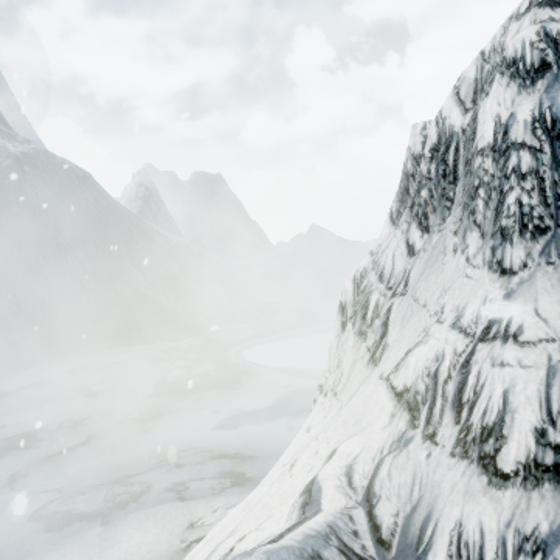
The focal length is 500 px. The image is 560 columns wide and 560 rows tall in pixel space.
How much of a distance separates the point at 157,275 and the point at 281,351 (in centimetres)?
1001

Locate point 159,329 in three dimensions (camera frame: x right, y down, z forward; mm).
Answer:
(-5127, 2050, 20517)

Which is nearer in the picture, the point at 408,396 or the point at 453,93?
the point at 408,396

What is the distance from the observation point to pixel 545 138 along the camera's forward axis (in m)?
2.79

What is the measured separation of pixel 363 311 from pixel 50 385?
41.6ft

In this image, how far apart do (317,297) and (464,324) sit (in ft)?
66.2

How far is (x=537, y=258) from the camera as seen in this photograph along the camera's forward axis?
8.57ft

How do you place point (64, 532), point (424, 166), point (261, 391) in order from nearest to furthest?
point (424, 166) → point (64, 532) → point (261, 391)

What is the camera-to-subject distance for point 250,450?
7.23 meters

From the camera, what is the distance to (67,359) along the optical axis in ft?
59.6

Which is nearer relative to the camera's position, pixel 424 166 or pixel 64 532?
pixel 424 166

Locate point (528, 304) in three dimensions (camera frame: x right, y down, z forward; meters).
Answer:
(1.15, 0.11, 2.45)

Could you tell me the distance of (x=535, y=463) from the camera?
1957 mm

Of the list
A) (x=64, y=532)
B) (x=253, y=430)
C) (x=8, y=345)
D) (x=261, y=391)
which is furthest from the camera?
(x=8, y=345)

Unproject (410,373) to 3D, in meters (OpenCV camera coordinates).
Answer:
(0.69, 0.49, 2.77)

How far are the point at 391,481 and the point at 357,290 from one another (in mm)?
1963

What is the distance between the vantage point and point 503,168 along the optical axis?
2.90 metres

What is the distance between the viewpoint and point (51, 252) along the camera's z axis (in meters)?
21.0

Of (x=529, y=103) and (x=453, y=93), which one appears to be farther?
(x=453, y=93)

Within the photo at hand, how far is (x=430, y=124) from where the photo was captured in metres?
4.04

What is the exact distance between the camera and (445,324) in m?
2.74

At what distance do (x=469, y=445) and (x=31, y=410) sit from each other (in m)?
12.4

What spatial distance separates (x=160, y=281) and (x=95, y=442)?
14.9m
